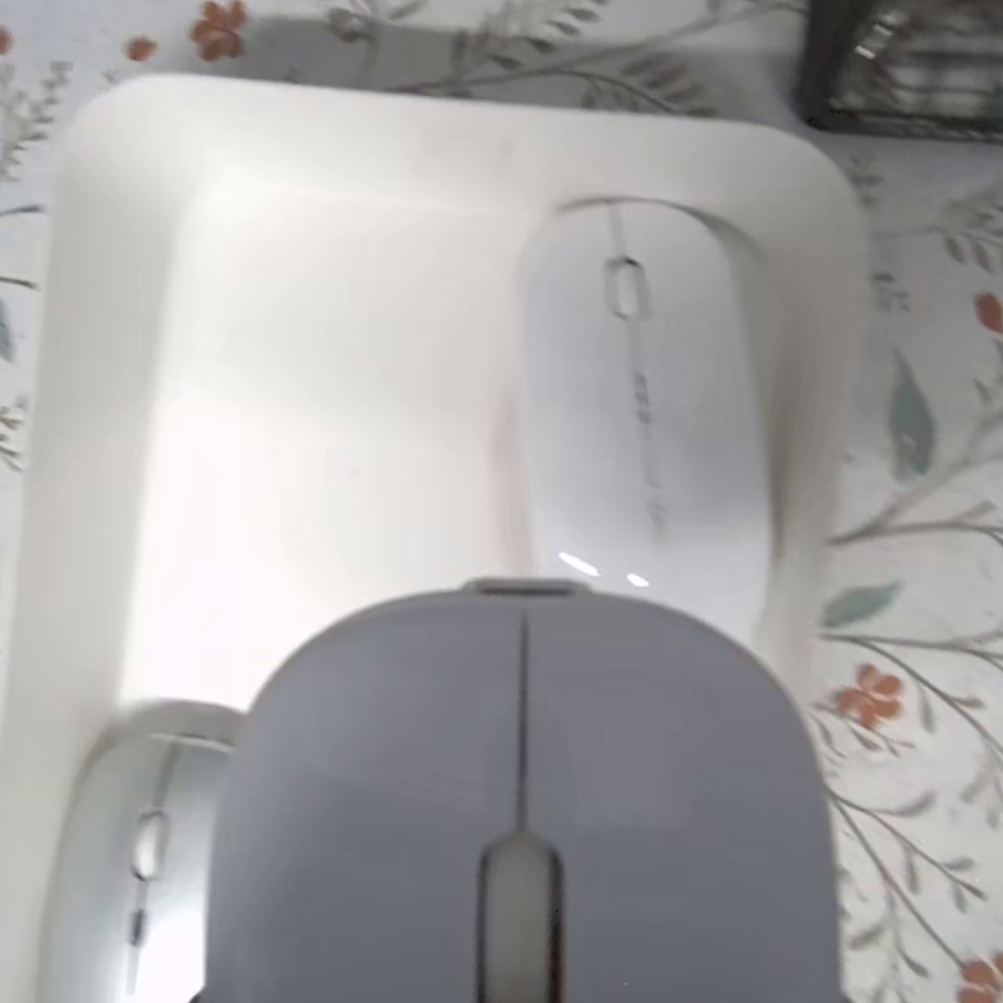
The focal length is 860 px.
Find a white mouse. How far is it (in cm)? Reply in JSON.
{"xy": [644, 446], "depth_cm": 19.4}
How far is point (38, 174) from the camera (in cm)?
24.0
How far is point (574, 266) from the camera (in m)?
0.204
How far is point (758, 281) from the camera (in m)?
0.209
